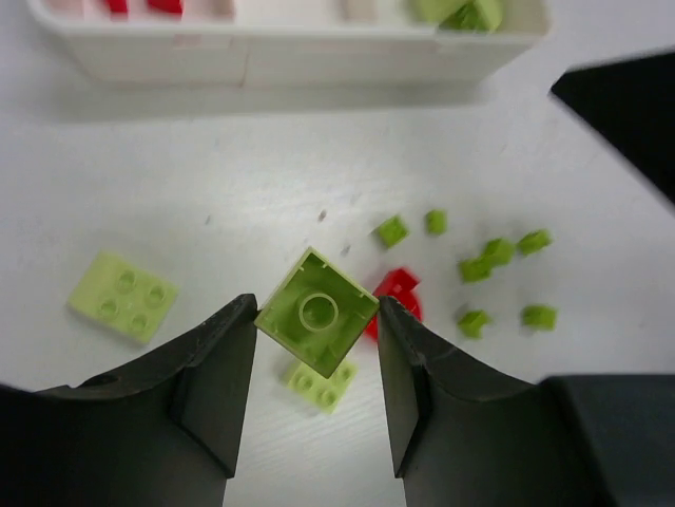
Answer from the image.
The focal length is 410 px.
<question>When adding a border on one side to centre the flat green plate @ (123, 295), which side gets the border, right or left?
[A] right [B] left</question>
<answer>B</answer>
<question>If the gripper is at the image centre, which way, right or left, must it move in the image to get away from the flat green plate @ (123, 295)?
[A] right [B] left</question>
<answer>A</answer>
